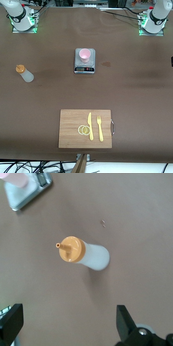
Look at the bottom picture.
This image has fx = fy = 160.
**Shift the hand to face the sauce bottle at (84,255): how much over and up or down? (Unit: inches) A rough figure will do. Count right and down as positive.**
[1, -1]

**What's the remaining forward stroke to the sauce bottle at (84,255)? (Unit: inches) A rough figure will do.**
7

